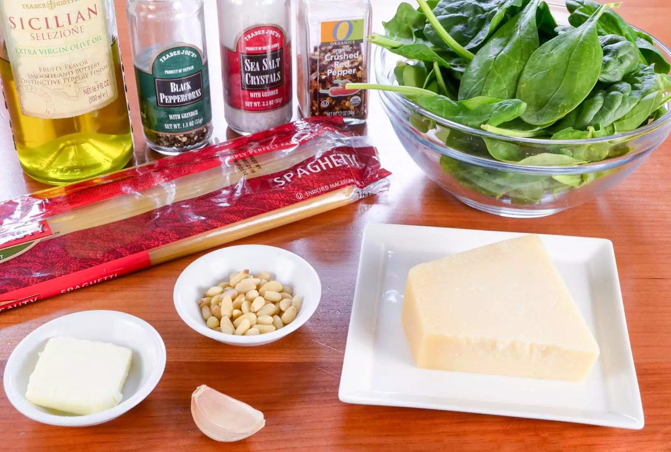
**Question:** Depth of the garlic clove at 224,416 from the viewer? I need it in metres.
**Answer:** 0.504 metres from the camera.

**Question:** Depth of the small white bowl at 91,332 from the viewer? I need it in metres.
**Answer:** 0.533 metres from the camera.

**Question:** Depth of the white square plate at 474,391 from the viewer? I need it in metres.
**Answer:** 0.522 metres from the camera.

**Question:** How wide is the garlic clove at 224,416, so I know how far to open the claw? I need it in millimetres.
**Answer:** 22 millimetres, roughly.

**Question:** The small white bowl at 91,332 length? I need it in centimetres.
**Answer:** It's 8.2 centimetres long.

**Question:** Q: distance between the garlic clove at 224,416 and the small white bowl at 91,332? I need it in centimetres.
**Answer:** Approximately 8.7 centimetres.

